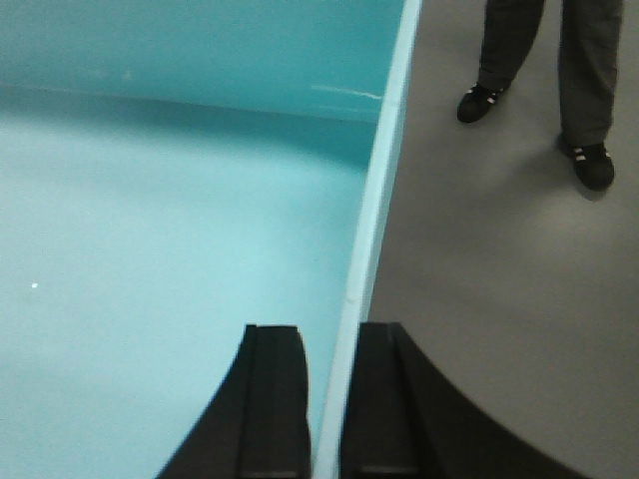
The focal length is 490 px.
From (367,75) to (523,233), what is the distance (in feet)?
4.175

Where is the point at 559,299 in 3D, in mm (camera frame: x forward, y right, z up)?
(1238, 598, -191)

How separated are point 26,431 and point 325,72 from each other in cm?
20.2

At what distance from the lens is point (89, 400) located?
0.205 meters

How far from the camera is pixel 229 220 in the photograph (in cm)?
21.4

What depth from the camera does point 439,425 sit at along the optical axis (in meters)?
0.074

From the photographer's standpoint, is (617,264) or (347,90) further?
(617,264)

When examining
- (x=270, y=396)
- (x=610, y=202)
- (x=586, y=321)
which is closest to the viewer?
(x=270, y=396)

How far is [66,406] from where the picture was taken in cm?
20.6

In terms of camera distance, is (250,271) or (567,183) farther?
(567,183)

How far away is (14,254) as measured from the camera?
21.9cm

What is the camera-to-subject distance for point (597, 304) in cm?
122.2

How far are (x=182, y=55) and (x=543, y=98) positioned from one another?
1.721 meters

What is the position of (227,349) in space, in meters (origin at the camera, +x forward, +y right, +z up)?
(0.212, -0.039, -0.054)

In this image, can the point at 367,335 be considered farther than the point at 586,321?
No

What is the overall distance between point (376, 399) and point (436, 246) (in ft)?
4.350

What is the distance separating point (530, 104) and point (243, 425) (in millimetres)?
1826

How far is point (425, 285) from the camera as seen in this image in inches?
51.42

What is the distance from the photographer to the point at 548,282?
127.0 cm

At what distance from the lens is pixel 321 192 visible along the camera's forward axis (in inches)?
8.45

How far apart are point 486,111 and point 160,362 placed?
1637mm

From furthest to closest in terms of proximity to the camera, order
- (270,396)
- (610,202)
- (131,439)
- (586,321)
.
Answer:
(610,202)
(586,321)
(131,439)
(270,396)

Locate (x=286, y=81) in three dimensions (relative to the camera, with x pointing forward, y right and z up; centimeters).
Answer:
(23.4, -1.6, 6.7)
